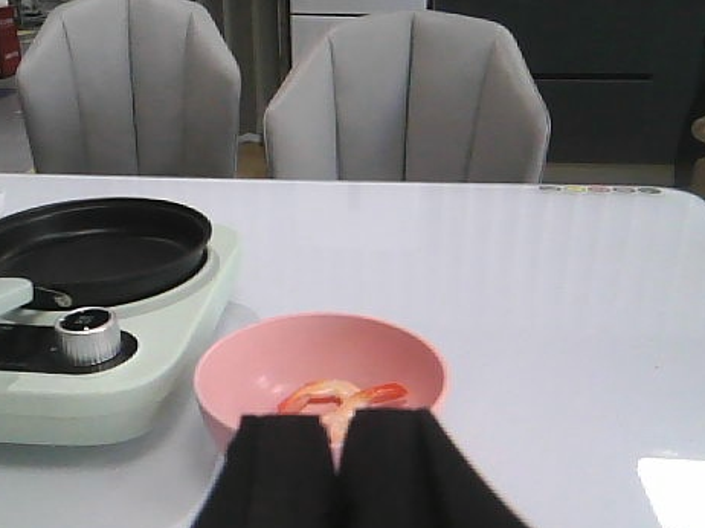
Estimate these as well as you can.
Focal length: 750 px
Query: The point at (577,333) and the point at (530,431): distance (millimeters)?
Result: Around 137 millimeters
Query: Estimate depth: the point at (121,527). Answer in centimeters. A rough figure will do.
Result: Around 37 centimeters
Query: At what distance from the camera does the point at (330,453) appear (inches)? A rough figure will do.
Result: Around 4 inches
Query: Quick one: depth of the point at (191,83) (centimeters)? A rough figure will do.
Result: Around 173 centimeters
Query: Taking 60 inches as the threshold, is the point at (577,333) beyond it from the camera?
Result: No
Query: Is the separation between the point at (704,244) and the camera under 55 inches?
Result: Yes
